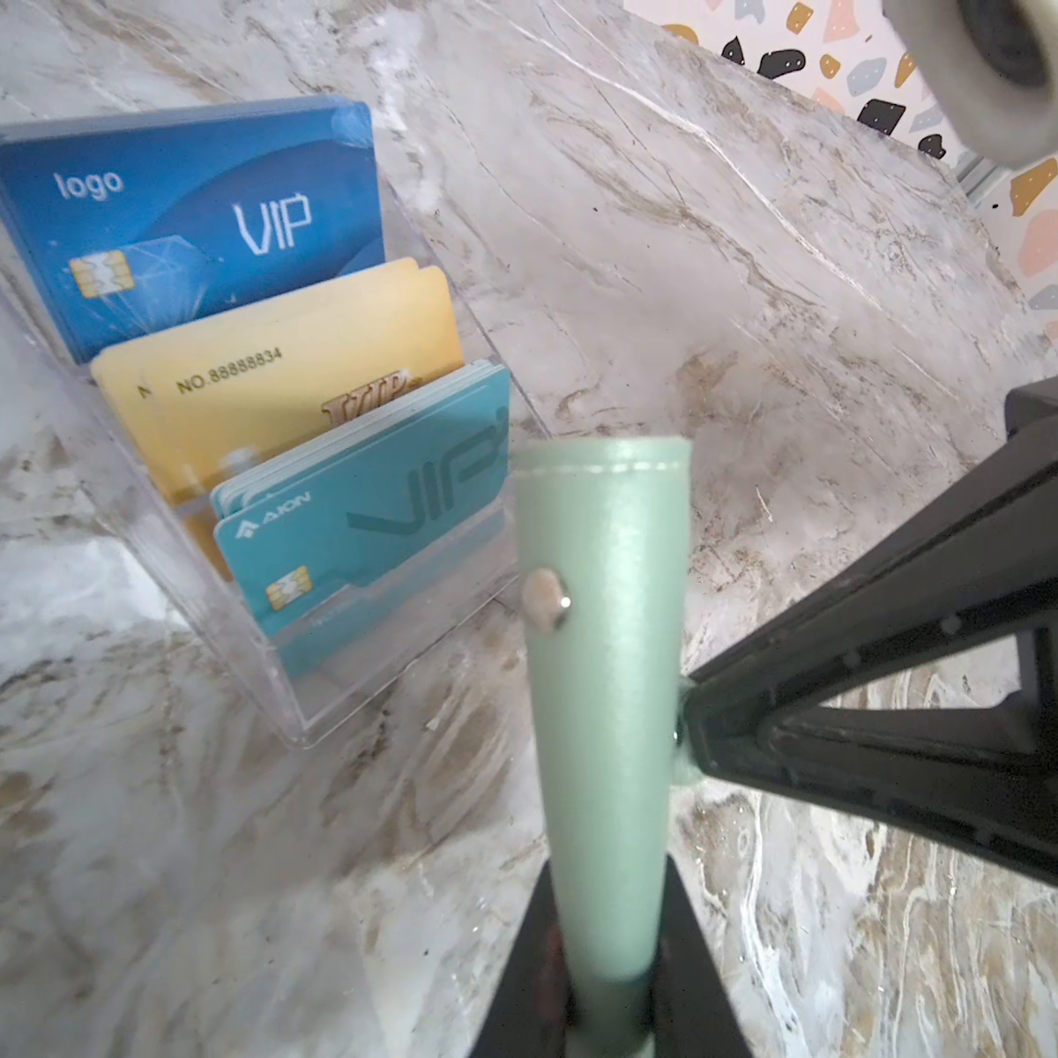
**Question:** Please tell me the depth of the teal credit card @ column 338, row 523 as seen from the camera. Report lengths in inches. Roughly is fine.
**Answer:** Approximately 6 inches.

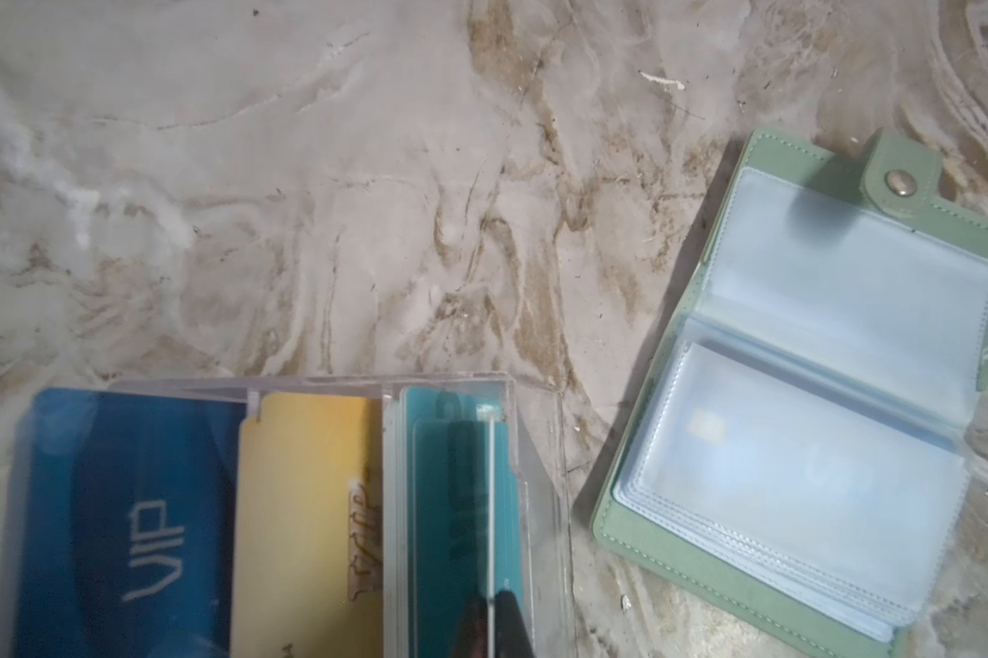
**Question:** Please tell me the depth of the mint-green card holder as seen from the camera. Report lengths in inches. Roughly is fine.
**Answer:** Approximately 5 inches.

